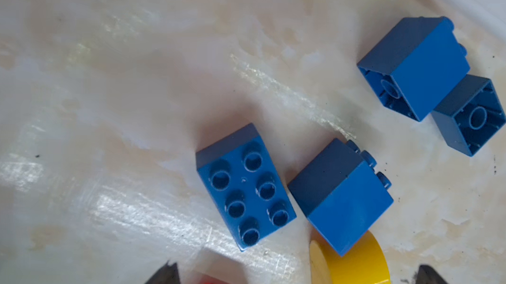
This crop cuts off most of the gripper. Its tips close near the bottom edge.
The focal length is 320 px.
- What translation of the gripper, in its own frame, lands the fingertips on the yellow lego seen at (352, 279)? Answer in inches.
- Measured from the fingertips in the gripper frame, the yellow lego seen at (352, 279) lies 1.1 inches to the right, 2.4 inches down and 1.7 inches forward.
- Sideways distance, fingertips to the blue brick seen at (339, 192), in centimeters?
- Roughly 2.0 centimeters to the right for the blue brick seen at (339, 192).
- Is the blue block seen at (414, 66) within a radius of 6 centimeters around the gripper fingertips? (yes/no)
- No
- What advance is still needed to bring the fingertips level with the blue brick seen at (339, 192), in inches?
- That'd be 2.1 inches.
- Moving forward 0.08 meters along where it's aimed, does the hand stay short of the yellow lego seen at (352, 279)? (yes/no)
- No
